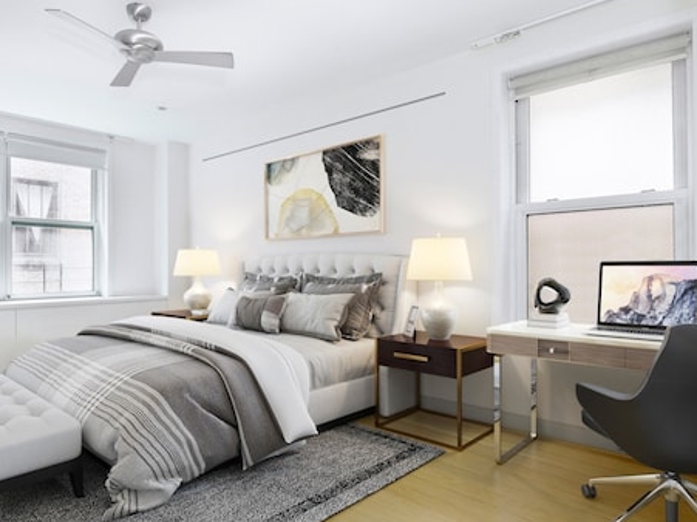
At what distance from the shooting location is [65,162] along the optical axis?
200 inches

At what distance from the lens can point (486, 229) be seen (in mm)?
3415

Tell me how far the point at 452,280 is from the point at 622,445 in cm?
149

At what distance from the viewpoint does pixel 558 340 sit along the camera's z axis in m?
2.53

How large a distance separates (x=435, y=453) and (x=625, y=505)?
920 mm

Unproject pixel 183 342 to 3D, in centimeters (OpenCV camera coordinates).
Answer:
(-97, 48, 280)

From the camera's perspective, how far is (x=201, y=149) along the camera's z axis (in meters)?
5.60

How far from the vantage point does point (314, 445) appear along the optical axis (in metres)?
2.89

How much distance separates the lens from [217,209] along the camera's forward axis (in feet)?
17.7

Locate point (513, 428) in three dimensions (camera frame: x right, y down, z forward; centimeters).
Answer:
(108, 110, 332)

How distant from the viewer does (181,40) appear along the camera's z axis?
10.5ft

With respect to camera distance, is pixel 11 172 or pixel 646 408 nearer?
pixel 646 408

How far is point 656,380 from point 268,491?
1.68 metres

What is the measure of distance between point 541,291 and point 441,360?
29.4 inches

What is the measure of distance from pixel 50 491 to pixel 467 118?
332 cm

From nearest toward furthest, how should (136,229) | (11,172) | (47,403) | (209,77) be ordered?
(47,403)
(209,77)
(11,172)
(136,229)

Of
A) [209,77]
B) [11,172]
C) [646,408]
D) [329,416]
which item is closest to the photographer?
[646,408]

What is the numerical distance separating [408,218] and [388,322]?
2.66 ft

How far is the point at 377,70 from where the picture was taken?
3.82 m

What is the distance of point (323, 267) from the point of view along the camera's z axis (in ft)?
13.7

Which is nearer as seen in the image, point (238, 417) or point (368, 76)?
point (238, 417)

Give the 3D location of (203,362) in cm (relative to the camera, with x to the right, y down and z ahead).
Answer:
(-77, 54, 254)

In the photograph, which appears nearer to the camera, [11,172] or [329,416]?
[329,416]
